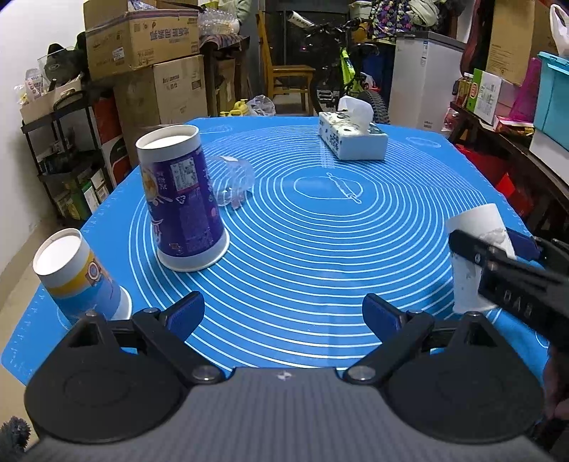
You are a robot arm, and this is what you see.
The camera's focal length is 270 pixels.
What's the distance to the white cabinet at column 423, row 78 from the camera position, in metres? about 1.127 m
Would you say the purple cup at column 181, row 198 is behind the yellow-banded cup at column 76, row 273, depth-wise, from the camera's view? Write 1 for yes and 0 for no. 1
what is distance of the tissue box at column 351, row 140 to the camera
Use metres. about 0.394 m
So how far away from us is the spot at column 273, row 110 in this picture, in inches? about 67.5 in
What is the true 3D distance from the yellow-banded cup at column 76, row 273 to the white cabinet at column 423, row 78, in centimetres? about 158.8 cm
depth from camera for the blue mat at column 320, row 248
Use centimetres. about 26.4 cm
